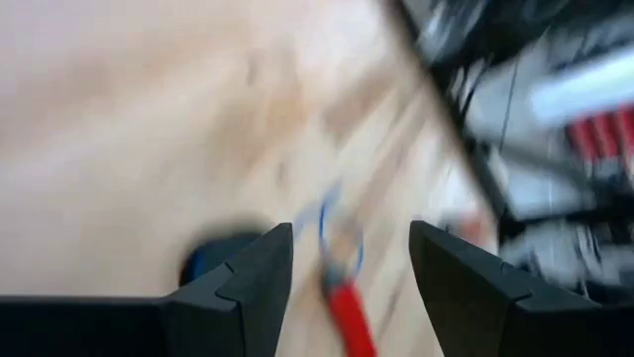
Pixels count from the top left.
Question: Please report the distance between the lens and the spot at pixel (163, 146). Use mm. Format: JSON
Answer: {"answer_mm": 215}

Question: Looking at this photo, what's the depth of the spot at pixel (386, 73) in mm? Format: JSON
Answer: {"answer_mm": 461}

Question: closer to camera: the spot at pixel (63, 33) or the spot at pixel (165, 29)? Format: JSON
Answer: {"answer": "spot at pixel (63, 33)"}

